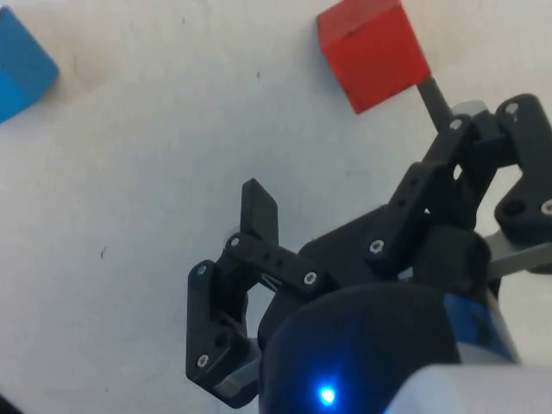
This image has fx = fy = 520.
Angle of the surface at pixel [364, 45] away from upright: 90°
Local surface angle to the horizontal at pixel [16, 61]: 90°
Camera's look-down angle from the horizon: 52°
